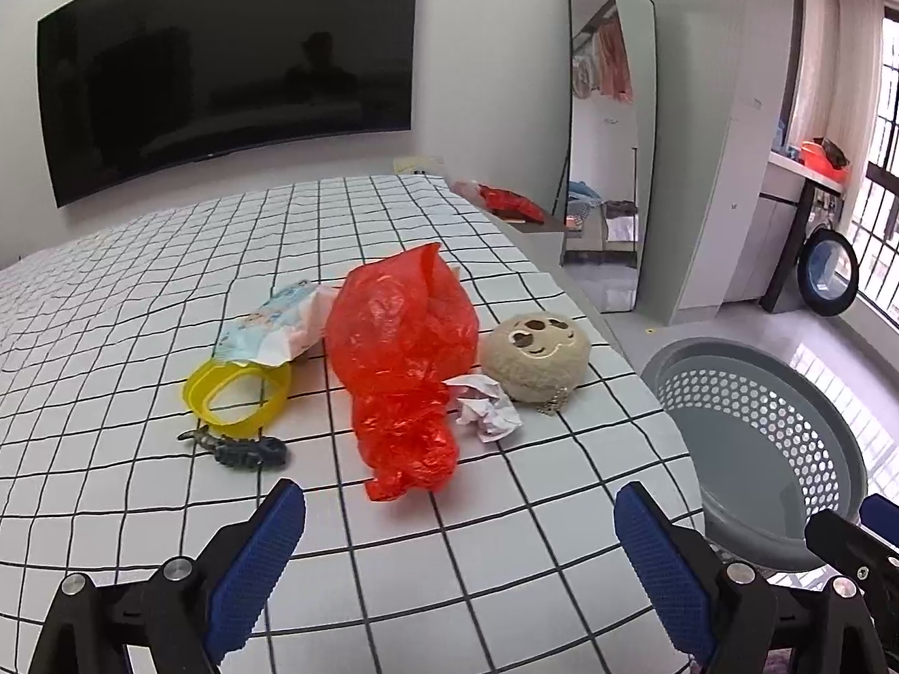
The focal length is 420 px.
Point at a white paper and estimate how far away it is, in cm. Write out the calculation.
Position in the image: (488, 408)
Edges: (474, 374), (495, 440)
Span in the image = √((495 − 474)² + (440 − 374)²) = 69 px
Real span ≈ 3.9 cm
Distance from the camera = focal length × real span / span in the image = 420 × 3.9 / 69 = 23.7 cm
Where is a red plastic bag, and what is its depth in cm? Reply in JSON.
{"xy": [401, 331], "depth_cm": 22.3}
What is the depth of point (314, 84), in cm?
107.3
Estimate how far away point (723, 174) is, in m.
1.27
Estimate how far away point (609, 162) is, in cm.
144.4
